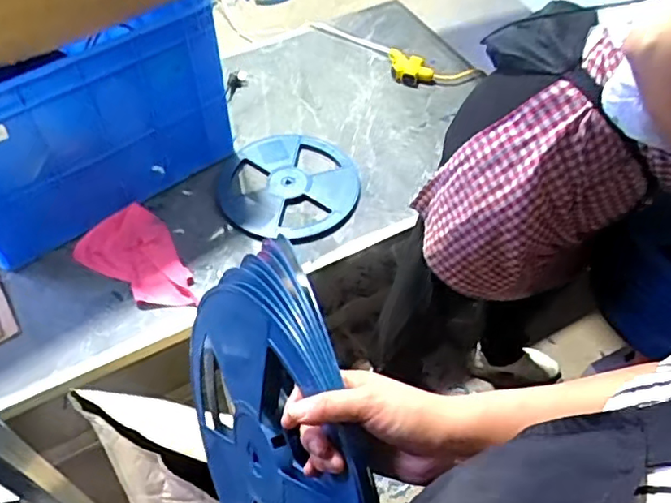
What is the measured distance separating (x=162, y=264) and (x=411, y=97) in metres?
0.720

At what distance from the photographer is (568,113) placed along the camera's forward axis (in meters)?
0.793

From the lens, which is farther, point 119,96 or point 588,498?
point 119,96

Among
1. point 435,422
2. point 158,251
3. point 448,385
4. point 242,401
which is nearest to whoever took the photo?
point 435,422

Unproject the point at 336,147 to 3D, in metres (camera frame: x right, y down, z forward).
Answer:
(0.003, -0.243, 1.392)

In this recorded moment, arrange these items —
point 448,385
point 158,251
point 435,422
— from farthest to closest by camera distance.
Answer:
point 448,385
point 158,251
point 435,422

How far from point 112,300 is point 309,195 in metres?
0.460

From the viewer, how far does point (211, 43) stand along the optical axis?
3.743ft

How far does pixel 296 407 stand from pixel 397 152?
1.035 meters

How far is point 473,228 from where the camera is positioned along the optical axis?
36.18 inches

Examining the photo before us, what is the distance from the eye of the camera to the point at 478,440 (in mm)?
408

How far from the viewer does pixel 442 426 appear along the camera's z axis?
1.328ft

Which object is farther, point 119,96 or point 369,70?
point 369,70

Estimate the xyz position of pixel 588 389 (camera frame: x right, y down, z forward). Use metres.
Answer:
(0.182, 0.099, 0.429)

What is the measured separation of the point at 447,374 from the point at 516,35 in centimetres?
89.3

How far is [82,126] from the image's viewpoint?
1.111m

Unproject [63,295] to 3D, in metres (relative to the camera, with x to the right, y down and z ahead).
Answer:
(-0.526, 0.086, 1.155)

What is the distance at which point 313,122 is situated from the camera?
4.793 ft

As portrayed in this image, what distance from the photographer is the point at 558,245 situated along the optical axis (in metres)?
0.932

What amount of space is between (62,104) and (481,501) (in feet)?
3.288

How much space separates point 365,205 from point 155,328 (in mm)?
511

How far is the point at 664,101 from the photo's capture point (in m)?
0.709

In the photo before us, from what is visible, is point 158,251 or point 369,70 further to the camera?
point 369,70
